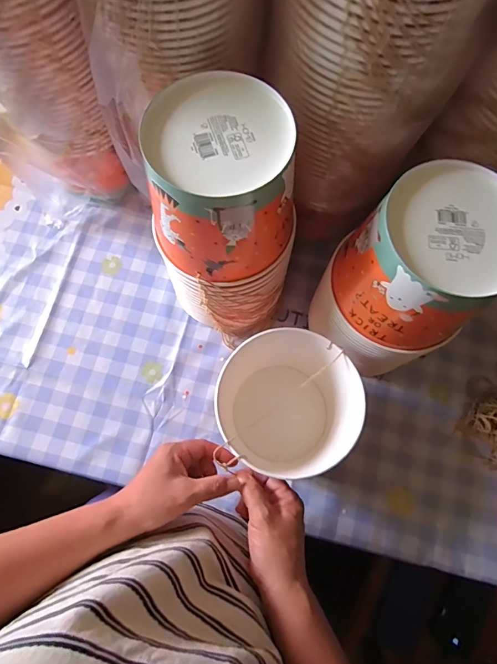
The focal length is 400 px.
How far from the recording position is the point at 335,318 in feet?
1.569

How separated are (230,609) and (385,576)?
57.2 cm

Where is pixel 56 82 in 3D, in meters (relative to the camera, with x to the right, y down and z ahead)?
(-0.213, -0.276, 0.431)

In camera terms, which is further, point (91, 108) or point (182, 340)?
point (182, 340)

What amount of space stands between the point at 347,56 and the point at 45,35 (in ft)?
0.993

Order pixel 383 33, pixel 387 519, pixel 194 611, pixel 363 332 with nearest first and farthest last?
pixel 383 33, pixel 194 611, pixel 363 332, pixel 387 519

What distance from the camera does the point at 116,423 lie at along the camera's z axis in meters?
0.565

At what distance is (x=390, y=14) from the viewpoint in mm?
275

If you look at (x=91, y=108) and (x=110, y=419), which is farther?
(x=110, y=419)

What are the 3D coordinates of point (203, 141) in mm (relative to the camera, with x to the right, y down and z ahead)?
(-40, -166, 339)

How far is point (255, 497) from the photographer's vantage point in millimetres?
405

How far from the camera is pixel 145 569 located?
305mm

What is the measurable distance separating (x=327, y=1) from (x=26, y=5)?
281mm

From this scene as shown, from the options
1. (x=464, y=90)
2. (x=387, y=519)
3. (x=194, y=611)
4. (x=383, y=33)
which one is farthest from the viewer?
(x=387, y=519)

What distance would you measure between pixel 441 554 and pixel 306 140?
0.546 metres

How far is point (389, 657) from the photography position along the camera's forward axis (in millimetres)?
762

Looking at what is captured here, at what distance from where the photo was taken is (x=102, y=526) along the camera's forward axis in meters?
0.370

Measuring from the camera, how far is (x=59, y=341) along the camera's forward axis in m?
0.596

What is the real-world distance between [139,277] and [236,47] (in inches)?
13.78

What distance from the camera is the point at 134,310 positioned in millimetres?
615

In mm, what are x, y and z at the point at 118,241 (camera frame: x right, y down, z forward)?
(-214, -150, 649)

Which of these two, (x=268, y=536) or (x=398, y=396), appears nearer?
(x=268, y=536)

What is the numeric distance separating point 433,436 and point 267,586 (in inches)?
12.71
